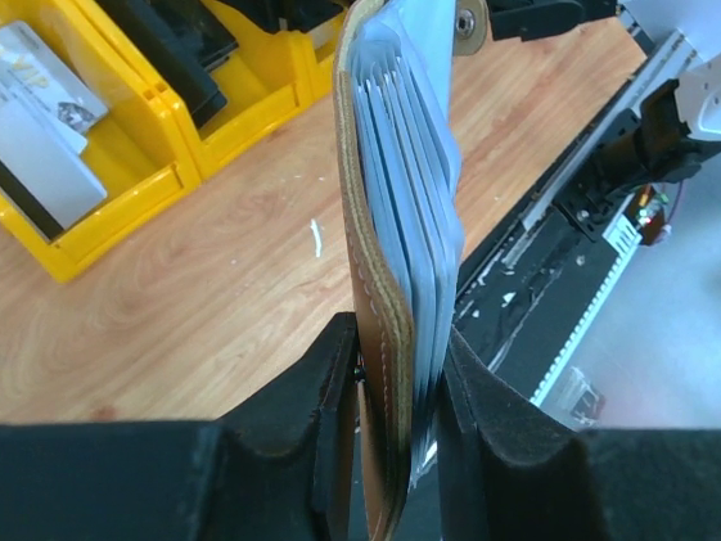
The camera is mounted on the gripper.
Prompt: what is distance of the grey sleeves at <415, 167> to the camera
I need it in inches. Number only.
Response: 4.0

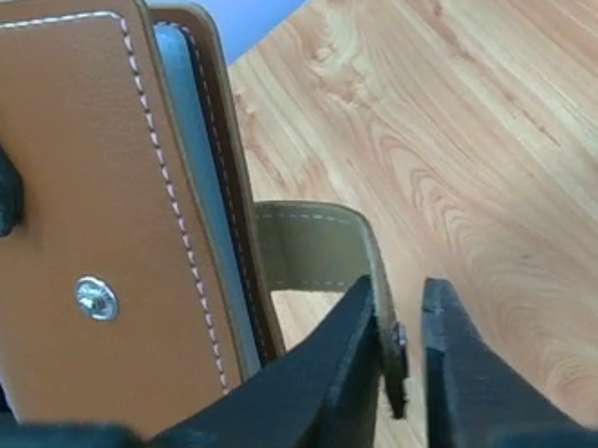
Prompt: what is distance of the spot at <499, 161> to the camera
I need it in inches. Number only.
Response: 19.4

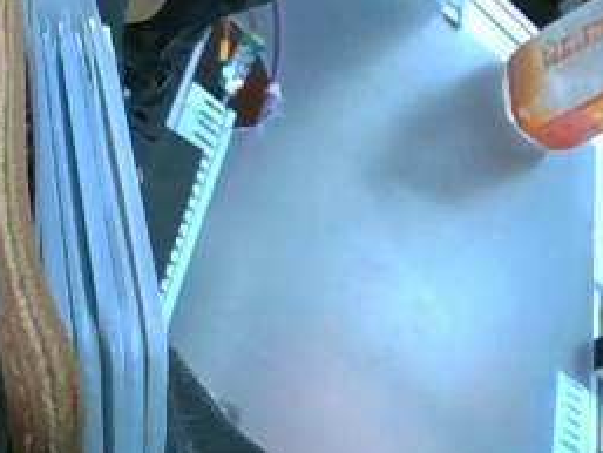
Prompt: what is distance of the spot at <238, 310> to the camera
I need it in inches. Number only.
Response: 24.4

